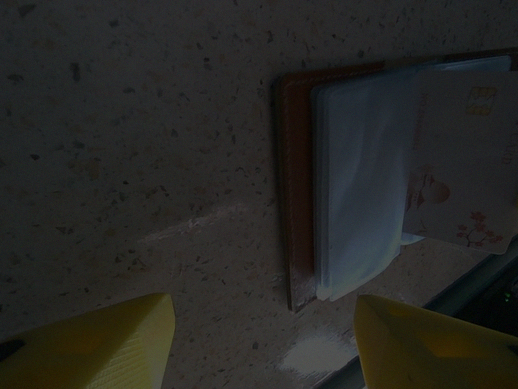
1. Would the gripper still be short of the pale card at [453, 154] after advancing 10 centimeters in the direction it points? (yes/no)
no
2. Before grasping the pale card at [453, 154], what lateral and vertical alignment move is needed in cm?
right by 8.4 centimeters and up by 2.5 centimeters
